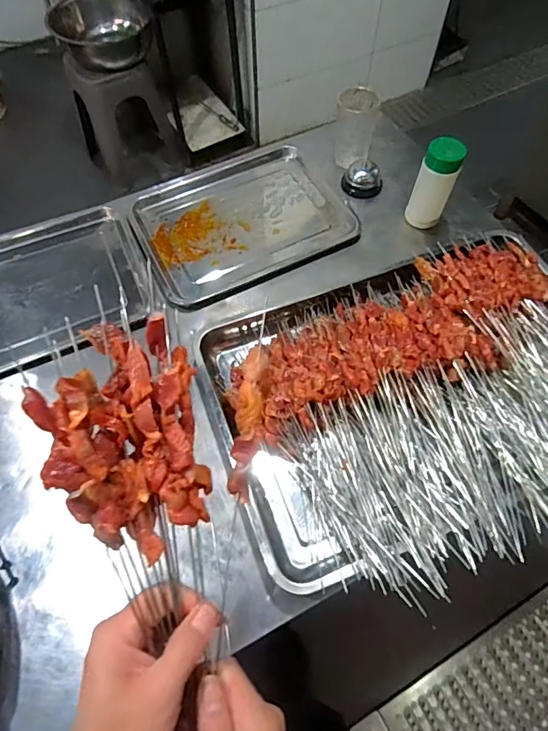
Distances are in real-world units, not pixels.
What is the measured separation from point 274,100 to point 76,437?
6.650 ft

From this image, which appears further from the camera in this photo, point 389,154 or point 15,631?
point 389,154

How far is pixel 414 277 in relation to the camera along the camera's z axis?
715mm

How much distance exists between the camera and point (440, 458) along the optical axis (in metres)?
0.608

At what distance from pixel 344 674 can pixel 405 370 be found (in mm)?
952

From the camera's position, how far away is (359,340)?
2.174ft

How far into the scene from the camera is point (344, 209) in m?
0.865

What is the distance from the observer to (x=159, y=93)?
70.79 inches

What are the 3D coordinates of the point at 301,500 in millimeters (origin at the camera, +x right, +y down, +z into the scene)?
(36, 179, 614)

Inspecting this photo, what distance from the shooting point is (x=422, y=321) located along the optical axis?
2.181 ft

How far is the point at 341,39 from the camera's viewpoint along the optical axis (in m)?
1.803

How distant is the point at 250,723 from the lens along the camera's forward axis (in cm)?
29.1

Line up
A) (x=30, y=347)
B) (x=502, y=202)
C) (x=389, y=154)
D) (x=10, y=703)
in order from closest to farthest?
(x=10, y=703)
(x=30, y=347)
(x=389, y=154)
(x=502, y=202)

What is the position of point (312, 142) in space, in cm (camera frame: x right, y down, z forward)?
(9.1, -52.5, 103.7)

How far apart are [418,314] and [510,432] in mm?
202

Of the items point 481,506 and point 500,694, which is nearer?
point 481,506

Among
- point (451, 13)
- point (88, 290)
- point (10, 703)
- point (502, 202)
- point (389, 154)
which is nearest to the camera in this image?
point (10, 703)

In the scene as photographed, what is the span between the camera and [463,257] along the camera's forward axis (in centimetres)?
70.6

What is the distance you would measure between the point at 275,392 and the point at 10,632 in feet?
1.412

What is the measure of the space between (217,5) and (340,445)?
2139mm

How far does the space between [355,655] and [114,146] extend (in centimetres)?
206.2

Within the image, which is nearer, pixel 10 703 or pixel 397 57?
pixel 10 703

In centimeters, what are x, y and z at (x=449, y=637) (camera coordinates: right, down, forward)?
(45.2, 69.7, 121.2)
